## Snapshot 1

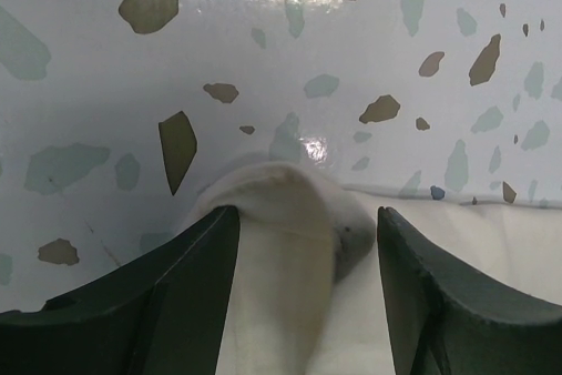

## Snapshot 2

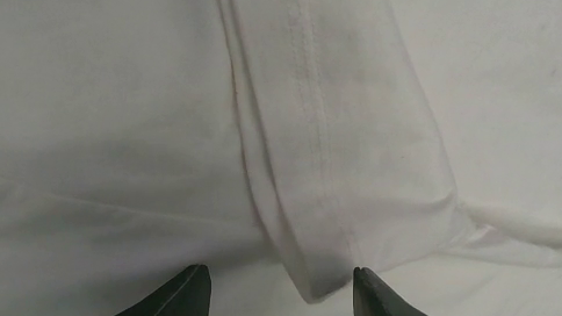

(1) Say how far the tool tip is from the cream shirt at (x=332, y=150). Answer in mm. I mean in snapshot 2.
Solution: From the end effector fingertips to the cream shirt at (x=332, y=150) it is 45 mm.
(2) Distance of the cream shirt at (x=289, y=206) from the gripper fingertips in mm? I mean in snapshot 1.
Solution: The distance from the fingertips to the cream shirt at (x=289, y=206) is 6 mm.
